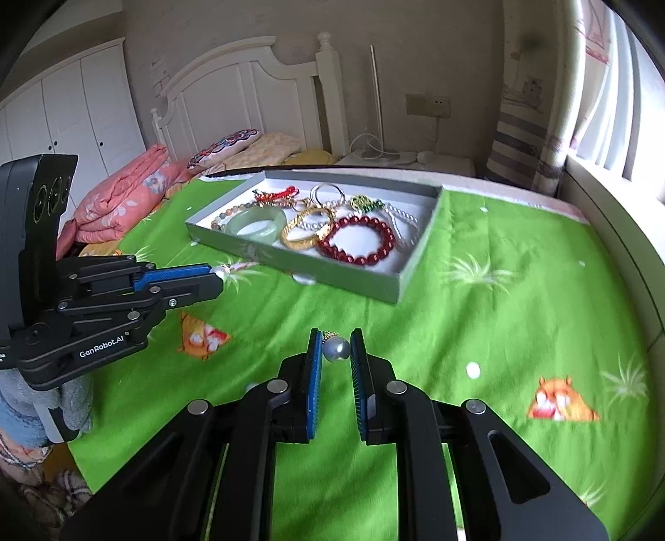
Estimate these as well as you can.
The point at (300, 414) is 0.074 meters above the work surface.
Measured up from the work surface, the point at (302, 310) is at 0.000 meters.
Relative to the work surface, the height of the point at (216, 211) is 0.017 meters.
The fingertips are 0.039 meters off the work surface.
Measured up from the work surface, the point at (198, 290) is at 0.057 meters.
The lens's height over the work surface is 0.151 meters.
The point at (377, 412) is 0.071 meters above the work surface.
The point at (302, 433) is 0.073 meters above the work surface.
